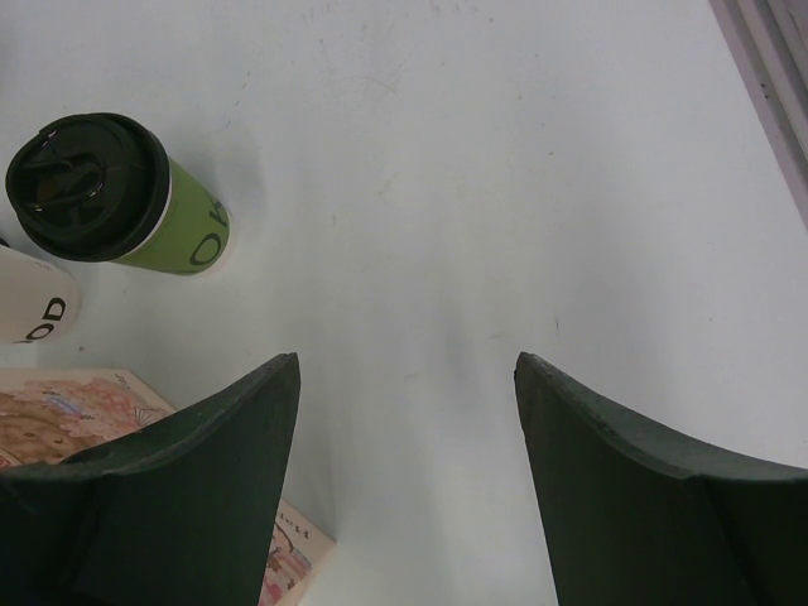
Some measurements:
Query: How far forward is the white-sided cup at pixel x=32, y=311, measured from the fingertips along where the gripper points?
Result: approximately 134 mm
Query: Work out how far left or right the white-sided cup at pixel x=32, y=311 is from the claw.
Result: left 268 mm
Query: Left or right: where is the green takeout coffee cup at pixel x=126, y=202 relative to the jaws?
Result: left
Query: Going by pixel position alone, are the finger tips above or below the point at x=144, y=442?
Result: above
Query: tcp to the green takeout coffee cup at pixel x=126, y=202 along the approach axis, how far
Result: approximately 126 mm
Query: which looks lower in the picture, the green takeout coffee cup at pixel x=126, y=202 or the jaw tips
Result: the jaw tips
